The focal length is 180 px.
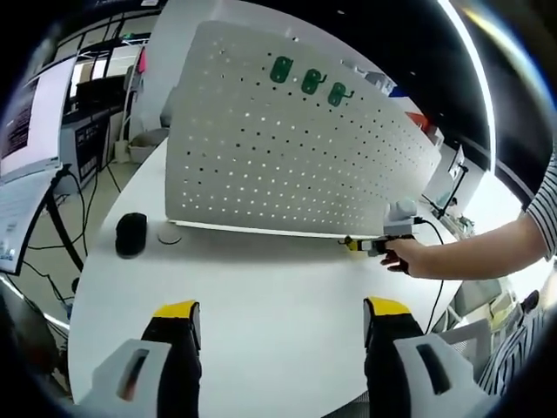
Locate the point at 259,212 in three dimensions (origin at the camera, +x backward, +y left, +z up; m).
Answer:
(-0.370, 0.041, 0.008)

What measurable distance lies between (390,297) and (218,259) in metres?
0.403

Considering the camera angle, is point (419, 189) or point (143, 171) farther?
point (419, 189)

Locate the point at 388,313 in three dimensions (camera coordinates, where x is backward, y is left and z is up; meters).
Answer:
(-0.076, -0.058, -0.052)

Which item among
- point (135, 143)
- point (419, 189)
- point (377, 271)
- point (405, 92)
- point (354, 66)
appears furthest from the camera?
point (405, 92)

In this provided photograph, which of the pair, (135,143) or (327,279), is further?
(135,143)

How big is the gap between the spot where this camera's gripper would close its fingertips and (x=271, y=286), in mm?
191

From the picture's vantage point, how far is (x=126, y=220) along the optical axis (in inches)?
10.38

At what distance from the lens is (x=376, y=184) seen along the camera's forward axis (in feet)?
1.342

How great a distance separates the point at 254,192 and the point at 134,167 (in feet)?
7.601

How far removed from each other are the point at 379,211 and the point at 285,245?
297 millimetres

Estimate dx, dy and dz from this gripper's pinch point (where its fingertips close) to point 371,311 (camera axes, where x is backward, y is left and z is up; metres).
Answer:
(0.042, -0.053, -0.002)

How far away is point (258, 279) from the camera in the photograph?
0.999ft

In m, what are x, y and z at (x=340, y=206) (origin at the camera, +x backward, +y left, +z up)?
(-0.423, -0.145, 0.022)

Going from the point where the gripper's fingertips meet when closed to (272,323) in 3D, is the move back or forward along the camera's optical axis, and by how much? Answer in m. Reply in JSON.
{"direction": "forward", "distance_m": 0.121}

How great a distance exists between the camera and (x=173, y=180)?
0.275m

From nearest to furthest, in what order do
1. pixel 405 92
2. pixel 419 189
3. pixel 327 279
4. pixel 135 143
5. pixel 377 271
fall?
1. pixel 327 279
2. pixel 377 271
3. pixel 419 189
4. pixel 135 143
5. pixel 405 92

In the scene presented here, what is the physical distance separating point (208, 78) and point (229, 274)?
0.310m

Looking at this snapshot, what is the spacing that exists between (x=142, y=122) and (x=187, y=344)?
9.039 ft

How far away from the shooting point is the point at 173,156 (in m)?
0.250

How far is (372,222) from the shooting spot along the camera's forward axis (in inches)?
19.89

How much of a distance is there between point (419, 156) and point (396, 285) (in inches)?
14.36

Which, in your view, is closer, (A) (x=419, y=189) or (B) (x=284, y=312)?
(B) (x=284, y=312)

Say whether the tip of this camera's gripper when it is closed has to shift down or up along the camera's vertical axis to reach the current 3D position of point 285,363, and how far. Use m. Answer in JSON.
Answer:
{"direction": "down", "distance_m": 0.154}

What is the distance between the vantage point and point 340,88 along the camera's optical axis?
244 mm

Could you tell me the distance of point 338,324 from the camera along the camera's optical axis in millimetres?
273

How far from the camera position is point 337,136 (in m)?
0.303
